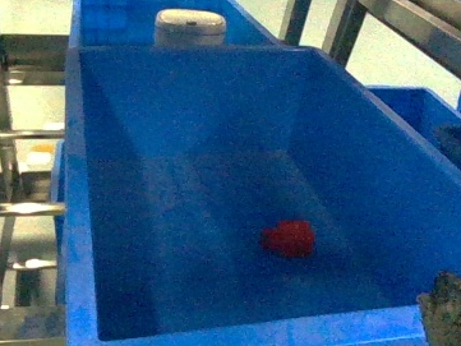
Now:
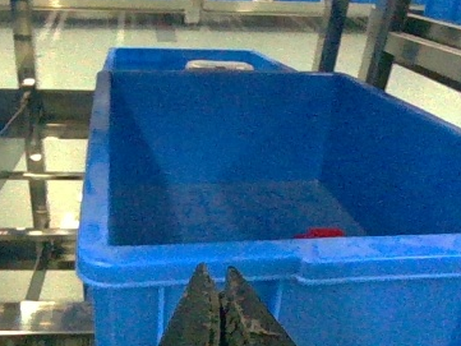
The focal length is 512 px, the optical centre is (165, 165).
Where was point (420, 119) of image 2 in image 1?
[388, 123]
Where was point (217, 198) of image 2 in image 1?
[188, 176]
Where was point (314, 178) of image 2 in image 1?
[281, 148]
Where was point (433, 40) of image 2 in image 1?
out of view
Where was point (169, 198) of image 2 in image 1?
[141, 177]
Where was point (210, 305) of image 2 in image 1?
on the gripper
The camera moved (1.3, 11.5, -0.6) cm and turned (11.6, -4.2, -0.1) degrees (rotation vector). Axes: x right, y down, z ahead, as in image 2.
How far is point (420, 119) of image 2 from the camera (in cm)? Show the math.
In image 1: (388, 123)
Lens distortion: small
With the camera's turn undone = (388, 123) rotated by (-11.6, 4.2, 0.1) degrees = (435, 228)
Disparity in y = 228 - 119 = 109 px
Pixels from centre = 228 - 165 = 63 px
Depth = (focal length · move down - pixels from centre · move ahead) / disparity = (512 · 11.5 - 63 · (-0.6)) / 109 = (5888 - (-37.8)) / 109 = 5925.8 / 109 = 54.4 cm
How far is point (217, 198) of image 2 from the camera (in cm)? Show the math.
In image 1: (188, 176)
Lens distortion: small
With the camera's turn undone = (188, 176) rotated by (-11.6, 4.2, 0.1) degrees = (227, 282)
Disparity in y = 282 - 198 = 84 px
Pixels from centre = 282 - 165 = 117 px
Depth = (focal length · move down - pixels from centre · move ahead) / disparity = (512 · 11.5 - 117 · (-0.6)) / 84 = (5888 - (-70.2)) / 84 = 5958.2 / 84 = 70.9 cm
